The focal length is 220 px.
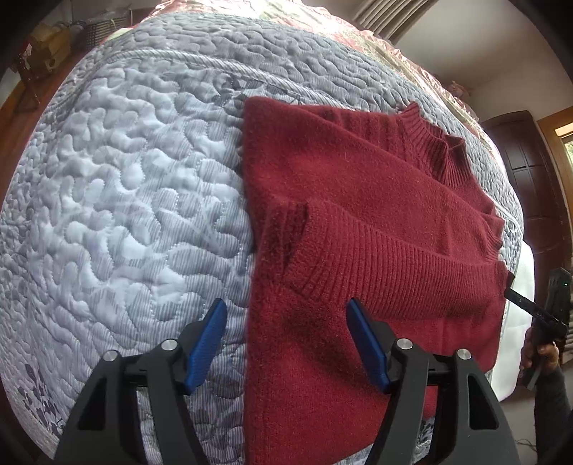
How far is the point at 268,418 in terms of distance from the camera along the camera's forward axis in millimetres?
112

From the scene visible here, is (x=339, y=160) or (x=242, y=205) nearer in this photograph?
(x=242, y=205)

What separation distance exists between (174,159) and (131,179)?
3.6 cm

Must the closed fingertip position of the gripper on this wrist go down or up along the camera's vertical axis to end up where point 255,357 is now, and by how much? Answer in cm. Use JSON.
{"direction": "down", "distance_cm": 3.6}

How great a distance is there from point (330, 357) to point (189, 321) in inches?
3.82

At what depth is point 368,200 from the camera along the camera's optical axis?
0.186m

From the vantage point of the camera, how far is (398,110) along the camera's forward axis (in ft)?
0.737

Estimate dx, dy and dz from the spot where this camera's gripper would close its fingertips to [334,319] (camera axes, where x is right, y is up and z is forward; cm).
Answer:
(3.3, -1.6, 0.9)

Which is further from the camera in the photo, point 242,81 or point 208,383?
point 242,81

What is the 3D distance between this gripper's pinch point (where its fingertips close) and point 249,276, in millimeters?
31

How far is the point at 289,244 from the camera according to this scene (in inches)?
5.51

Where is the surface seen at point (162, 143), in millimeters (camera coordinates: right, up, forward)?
(-95, 76, 136)

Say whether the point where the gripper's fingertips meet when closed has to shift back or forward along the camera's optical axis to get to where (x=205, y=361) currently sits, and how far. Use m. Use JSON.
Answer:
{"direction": "back", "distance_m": 0.052}

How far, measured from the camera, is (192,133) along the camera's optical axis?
0.144m

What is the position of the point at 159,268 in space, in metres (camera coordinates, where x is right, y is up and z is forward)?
(-0.077, -0.015, 0.118)

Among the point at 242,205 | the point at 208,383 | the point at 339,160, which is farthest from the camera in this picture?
the point at 339,160

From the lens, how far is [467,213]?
0.781ft

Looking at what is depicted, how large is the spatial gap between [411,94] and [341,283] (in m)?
0.309

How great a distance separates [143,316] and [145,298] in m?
0.011

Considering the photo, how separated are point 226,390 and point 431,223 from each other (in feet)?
0.853

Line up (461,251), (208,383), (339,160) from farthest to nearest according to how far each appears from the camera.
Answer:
(461,251) → (339,160) → (208,383)

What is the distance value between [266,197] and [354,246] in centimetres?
6.9

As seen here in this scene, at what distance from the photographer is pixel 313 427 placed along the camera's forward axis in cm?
11.8

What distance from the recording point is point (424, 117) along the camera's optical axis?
239mm

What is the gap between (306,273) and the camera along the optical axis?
138mm

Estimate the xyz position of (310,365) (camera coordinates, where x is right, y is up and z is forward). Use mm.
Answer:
(17, -84, 134)

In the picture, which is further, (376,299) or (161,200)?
(376,299)
